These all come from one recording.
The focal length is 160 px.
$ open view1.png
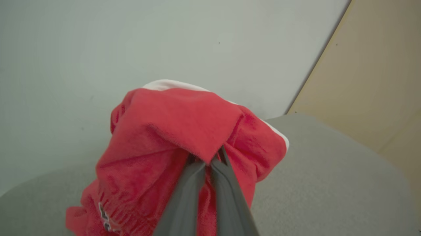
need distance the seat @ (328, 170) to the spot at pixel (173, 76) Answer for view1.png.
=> 48.0cm
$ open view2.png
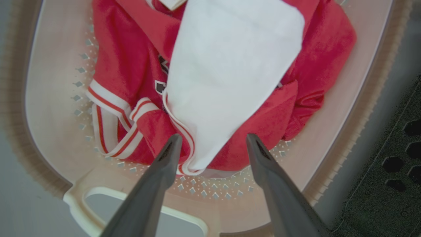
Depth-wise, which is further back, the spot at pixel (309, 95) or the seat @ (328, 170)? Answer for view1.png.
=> The spot at pixel (309, 95)
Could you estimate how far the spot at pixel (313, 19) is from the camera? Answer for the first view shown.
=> 67.7cm
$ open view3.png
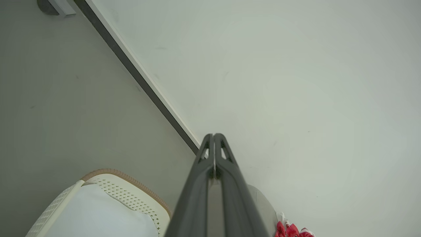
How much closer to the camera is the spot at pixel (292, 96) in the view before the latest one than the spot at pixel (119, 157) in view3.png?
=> 40.9cm
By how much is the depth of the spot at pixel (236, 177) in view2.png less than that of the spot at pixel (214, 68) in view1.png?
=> 37.1cm
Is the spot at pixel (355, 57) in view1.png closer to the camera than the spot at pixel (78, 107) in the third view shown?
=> No
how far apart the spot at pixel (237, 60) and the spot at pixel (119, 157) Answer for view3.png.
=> 55.1cm
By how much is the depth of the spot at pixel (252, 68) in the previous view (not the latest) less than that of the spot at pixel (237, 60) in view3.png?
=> 49.6cm
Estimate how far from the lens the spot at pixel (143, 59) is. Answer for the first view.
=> 41.4cm
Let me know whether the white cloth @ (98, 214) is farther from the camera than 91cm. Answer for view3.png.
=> No
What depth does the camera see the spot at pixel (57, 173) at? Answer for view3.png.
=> 38.2cm
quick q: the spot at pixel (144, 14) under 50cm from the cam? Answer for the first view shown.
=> Yes
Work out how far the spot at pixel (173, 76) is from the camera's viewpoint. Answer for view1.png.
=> 48.7cm
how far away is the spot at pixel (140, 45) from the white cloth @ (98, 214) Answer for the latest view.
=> 59.6cm
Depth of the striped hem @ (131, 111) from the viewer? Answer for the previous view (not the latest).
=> 15.7cm
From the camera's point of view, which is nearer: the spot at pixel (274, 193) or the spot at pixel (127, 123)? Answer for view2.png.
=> The spot at pixel (274, 193)
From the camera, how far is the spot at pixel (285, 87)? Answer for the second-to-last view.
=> 12.8cm
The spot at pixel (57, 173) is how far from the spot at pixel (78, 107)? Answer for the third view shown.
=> 19.8cm
